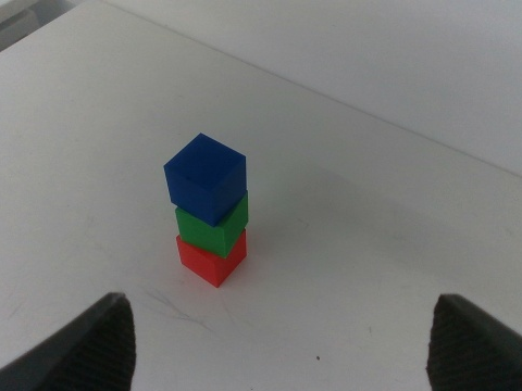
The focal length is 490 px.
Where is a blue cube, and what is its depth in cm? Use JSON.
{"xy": [207, 168], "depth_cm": 40.4}
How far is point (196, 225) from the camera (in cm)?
44.3
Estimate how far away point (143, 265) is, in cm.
52.0
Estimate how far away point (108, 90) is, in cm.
69.7
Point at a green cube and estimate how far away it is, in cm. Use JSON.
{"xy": [216, 238], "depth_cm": 44.5}
